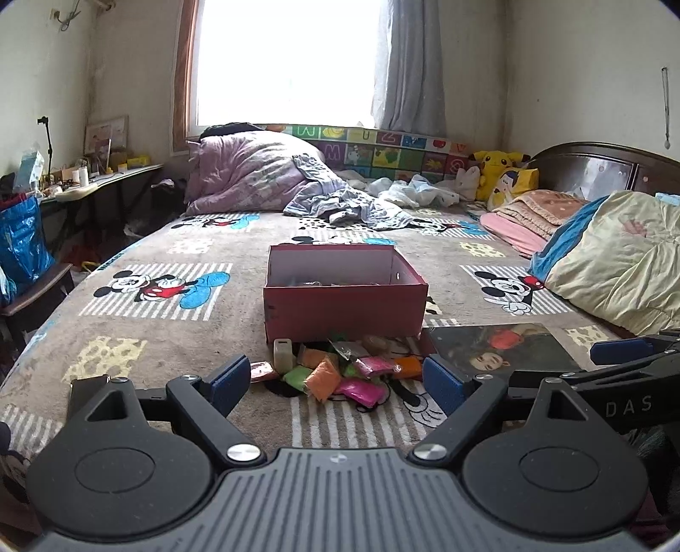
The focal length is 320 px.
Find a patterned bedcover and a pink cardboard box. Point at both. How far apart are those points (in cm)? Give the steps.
Patterned bedcover: pixel (143, 330), depth ≈ 52.2 cm
Pink cardboard box: pixel (352, 309), depth ≈ 52.3 cm
Gap in the image plane ≈ 39.9 cm
Depth gap = 52.3 − 52.2 = 0.1 cm
Total distance = √(gap in the image plane² + depth gap²) = √(39.9² + 0.1²) = 39.9 cm
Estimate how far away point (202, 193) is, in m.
1.390
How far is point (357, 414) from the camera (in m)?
0.404
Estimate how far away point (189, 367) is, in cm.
45.0
